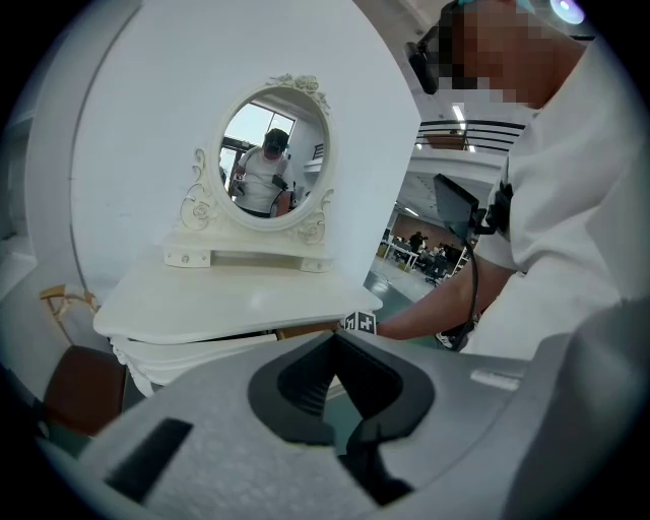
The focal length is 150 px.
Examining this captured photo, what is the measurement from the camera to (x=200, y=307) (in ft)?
1.164

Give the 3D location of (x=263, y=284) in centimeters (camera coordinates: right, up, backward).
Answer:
(-25.7, -10.1, -56.8)

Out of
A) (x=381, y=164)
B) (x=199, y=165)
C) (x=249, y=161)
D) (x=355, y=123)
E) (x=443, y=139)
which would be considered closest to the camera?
(x=199, y=165)

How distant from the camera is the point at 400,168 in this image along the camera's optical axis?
3.766 ft

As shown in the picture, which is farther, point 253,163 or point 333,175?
point 333,175

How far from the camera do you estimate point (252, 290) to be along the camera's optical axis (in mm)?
511

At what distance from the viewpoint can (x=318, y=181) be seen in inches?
29.20

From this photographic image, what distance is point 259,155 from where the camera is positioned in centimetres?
61.4

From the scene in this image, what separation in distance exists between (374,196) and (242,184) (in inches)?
34.62

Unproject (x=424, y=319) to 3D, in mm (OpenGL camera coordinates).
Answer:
(245, -156, -345)

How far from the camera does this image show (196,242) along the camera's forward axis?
47.0 cm

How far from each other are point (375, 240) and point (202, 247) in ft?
4.015

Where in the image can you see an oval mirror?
[274, 157]

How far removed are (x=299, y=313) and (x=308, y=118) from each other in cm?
93.4

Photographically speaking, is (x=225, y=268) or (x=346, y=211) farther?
(x=346, y=211)

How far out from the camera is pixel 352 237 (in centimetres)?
108.6

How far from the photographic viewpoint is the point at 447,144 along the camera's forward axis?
2522 mm

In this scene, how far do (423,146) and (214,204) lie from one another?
4341mm
